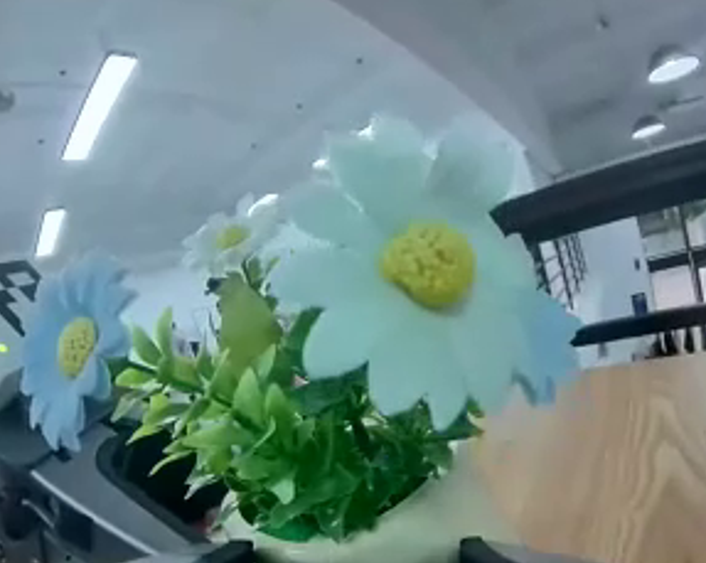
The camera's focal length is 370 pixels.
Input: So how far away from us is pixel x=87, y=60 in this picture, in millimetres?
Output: Around 2711 mm.
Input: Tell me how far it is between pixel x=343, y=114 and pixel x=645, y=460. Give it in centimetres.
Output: Somewhere around 571.0 cm.
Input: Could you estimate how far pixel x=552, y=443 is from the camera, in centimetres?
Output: 30.6 cm or so.
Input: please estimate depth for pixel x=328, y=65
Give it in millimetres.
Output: Depth: 4183 mm.
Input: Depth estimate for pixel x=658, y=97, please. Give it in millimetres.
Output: The depth is 4861 mm.
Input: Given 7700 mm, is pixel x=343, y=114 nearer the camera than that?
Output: yes
